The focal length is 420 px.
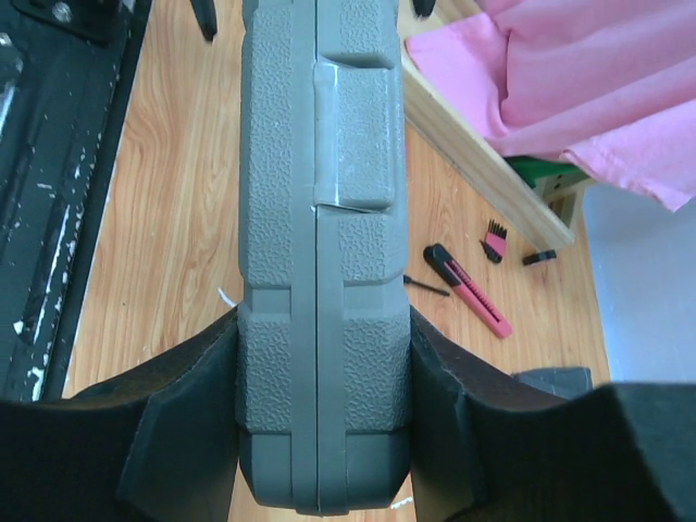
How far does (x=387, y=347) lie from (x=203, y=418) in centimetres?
4.6

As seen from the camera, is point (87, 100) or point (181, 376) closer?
point (181, 376)

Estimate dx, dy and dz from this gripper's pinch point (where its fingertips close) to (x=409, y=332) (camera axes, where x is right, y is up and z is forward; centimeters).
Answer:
(2.4, 0.0, -3.7)

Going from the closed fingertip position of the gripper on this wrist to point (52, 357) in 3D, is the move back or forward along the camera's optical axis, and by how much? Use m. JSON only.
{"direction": "forward", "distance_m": 0.140}

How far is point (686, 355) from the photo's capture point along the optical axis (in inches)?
22.94

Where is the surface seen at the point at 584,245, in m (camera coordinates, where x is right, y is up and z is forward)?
(0.403, 0.022, 0.706)

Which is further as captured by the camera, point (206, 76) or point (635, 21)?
point (635, 21)

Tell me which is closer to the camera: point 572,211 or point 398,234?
point 398,234

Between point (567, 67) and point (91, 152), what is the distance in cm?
53.3

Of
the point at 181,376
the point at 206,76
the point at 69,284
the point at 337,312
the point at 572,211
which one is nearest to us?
the point at 181,376

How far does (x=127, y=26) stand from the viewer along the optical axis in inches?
15.06

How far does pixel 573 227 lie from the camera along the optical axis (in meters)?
0.601

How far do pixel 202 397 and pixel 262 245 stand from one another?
1.55 inches

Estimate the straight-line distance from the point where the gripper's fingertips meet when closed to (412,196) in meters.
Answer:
0.392

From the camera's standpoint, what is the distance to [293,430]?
4.09 inches

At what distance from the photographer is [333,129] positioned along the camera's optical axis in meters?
0.113

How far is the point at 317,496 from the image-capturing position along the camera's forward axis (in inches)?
4.09

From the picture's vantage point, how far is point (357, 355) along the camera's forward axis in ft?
0.347

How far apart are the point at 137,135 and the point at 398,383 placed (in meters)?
0.347

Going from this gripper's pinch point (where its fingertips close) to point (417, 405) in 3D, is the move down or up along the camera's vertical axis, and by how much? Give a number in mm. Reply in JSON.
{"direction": "down", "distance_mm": 19}

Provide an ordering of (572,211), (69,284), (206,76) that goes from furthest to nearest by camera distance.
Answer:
(572,211) → (206,76) → (69,284)

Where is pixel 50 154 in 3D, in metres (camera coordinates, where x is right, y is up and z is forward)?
(-0.226, 0.079, 0.321)

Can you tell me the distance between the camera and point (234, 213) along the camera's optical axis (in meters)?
0.389

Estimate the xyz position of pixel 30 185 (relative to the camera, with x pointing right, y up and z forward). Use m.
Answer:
(-0.232, 0.054, 0.309)

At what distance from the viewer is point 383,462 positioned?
105mm

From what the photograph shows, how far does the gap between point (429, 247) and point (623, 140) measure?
219 millimetres

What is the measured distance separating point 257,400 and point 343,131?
2.88 inches
